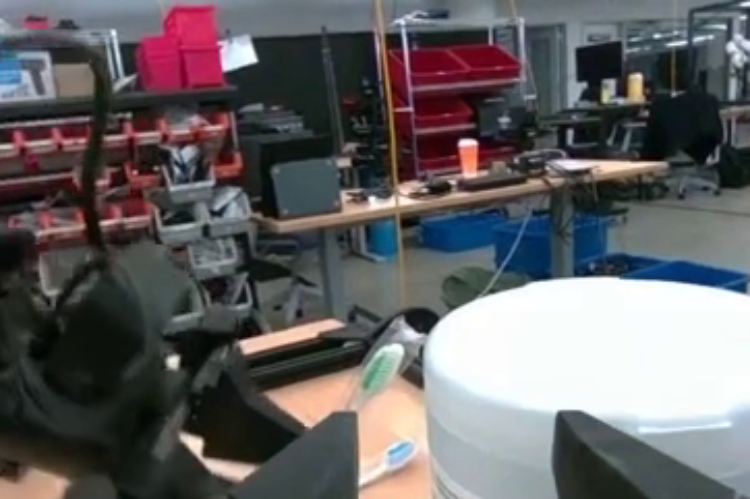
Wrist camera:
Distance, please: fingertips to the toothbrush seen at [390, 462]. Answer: The toothbrush seen at [390, 462] is 446 mm away.
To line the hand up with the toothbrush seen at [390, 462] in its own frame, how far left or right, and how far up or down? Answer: The gripper should go 11 mm left and 243 mm down.
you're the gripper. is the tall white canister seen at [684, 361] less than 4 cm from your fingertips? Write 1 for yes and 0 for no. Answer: 0
